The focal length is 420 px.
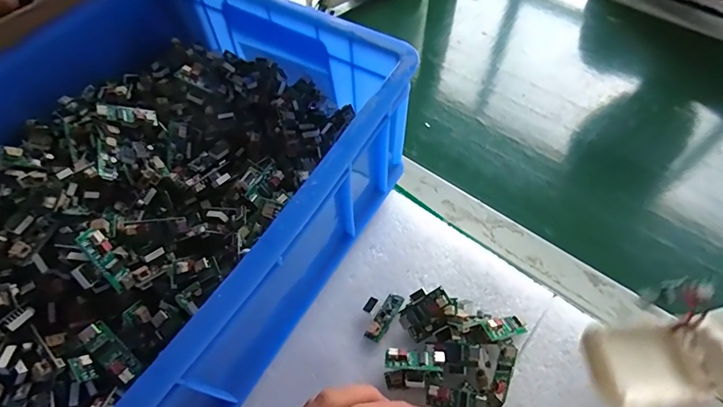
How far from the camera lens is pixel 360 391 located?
25.5 centimetres

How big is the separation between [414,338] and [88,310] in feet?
0.699

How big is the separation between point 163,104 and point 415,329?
10.28 inches

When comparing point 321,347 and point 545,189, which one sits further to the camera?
point 545,189

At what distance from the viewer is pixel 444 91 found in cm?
48.1

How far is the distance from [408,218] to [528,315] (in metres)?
0.119

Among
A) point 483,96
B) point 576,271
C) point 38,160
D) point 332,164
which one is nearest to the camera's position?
point 332,164

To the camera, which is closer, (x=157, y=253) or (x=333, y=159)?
(x=333, y=159)

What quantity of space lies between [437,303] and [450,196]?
0.138 metres

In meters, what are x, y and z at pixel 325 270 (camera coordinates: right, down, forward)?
(-0.028, 0.052, 0.326)

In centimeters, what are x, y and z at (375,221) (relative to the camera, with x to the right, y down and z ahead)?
(1.2, 1.5, 35.3)

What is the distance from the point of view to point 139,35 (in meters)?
0.353

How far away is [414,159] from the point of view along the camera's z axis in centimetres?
43.8

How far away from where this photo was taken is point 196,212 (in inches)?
12.03

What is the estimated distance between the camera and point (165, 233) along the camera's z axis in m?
0.271

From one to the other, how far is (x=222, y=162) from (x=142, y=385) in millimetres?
177

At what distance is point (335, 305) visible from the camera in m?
0.318

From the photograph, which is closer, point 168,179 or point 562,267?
point 168,179

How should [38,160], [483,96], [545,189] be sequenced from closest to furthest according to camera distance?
[38,160] < [545,189] < [483,96]

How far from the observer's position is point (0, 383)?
21.5 cm

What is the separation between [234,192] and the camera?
30.3 cm

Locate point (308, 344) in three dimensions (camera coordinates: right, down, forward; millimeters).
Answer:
(-39, 103, 303)

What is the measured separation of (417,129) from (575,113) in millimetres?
180
